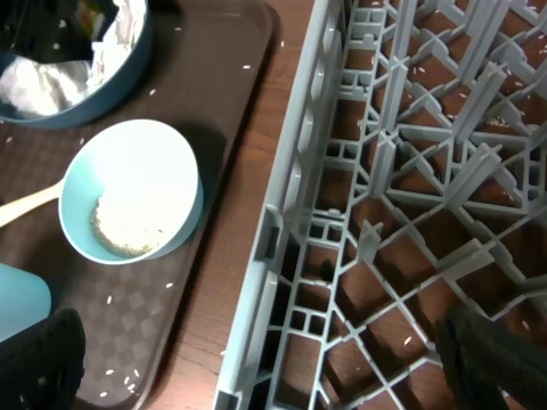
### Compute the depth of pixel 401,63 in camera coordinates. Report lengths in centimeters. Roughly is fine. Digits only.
23

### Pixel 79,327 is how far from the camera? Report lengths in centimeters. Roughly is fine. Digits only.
9

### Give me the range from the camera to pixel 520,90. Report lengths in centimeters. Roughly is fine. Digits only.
30

